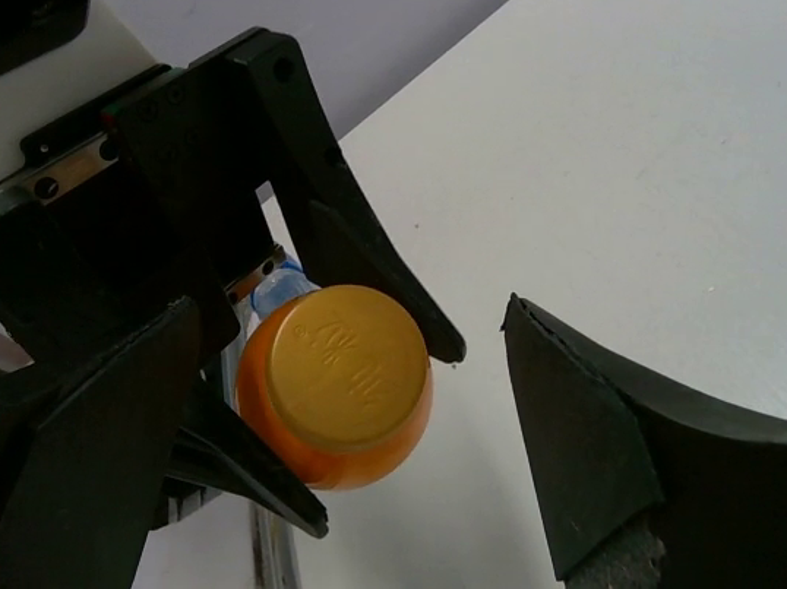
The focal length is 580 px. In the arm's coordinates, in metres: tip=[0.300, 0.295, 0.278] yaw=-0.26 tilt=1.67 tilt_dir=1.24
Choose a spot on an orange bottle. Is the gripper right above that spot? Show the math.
Orange bottle: pixel (335, 370)
Spot straight below the gripper: (352, 310)
Gap right in the picture ≈ -0.002 m
Gap up in the picture ≈ -0.019 m
Picture right, in the arm's axes = (cos(yaw), sin(yaw)) = (cos(-0.26), sin(-0.26)) = (0.966, -0.257)
Picture up, in the arm's axes = (-sin(yaw), cos(yaw)) = (0.257, 0.966)
Move = gap right · picture right + gap up · picture up = -0.002 · (0.966, -0.257) + (-0.019) · (0.257, 0.966) = (-0.007, -0.018) m
Goal = tip + move = (0.300, 0.295) + (-0.007, -0.018) = (0.293, 0.277) m
Distance to move = √((-0.007)² + (-0.018)²) = 0.019 m
Lined up (within 0.02 m)? 0.019 < 0.02, so yes
